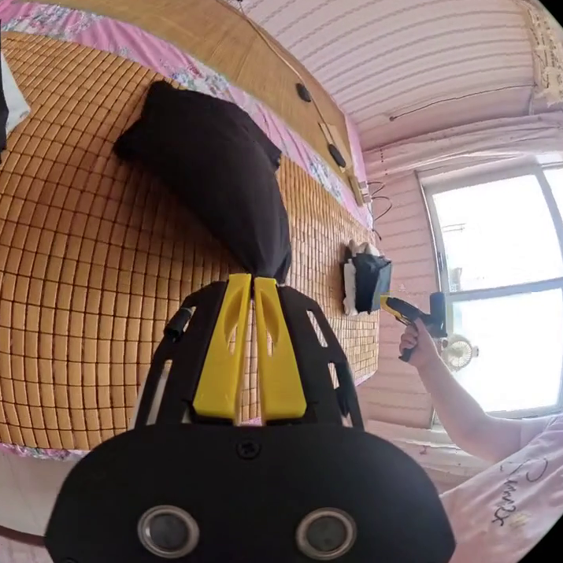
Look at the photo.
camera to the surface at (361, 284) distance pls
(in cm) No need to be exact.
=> 84
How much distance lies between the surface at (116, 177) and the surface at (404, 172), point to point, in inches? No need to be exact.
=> 80
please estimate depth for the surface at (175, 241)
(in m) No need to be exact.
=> 0.37
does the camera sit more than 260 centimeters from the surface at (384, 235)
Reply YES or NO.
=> NO
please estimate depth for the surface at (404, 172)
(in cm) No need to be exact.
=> 162
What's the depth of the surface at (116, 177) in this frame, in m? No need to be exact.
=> 0.28
